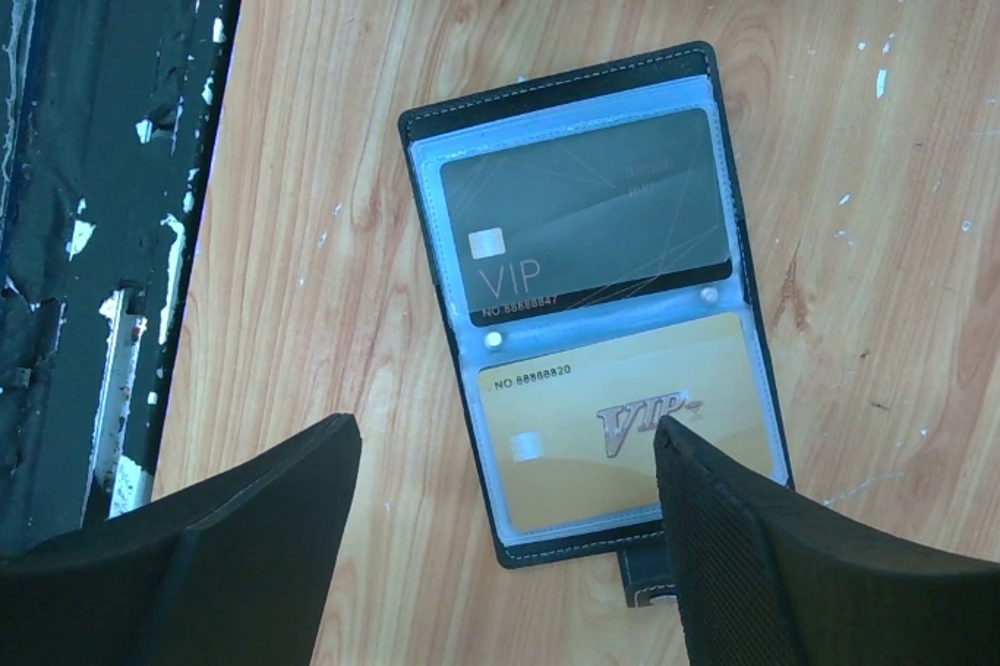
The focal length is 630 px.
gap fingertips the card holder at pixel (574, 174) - 9 centimeters
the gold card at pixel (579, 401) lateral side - right
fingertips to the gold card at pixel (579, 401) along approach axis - 4 centimeters
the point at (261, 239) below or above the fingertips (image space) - above
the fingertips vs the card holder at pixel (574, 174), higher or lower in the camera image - lower
